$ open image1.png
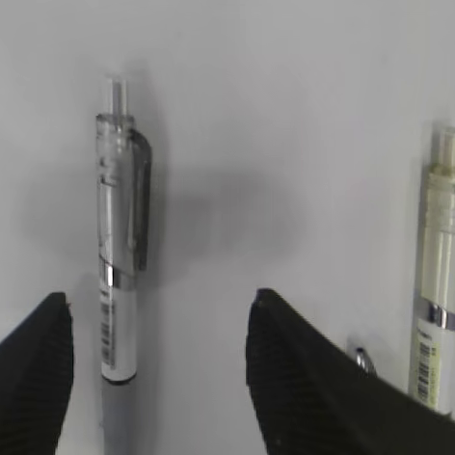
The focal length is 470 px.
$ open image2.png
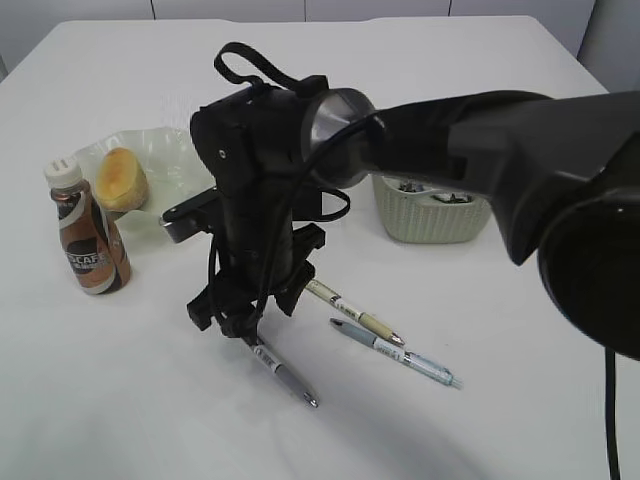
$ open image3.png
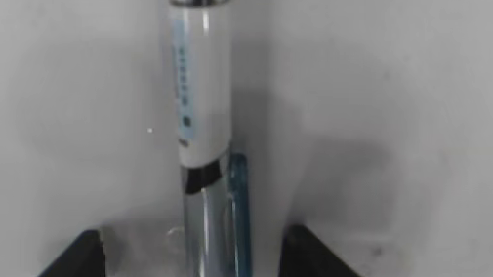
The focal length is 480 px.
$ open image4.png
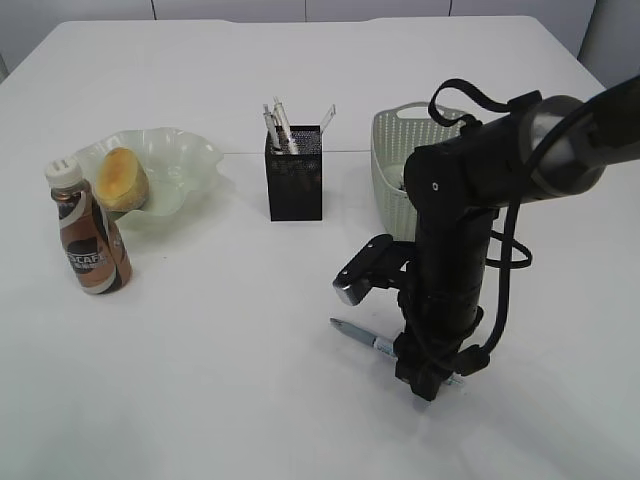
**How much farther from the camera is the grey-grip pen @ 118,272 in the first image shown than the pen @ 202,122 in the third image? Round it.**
0.05m.

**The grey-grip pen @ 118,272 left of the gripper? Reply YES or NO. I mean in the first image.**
YES.

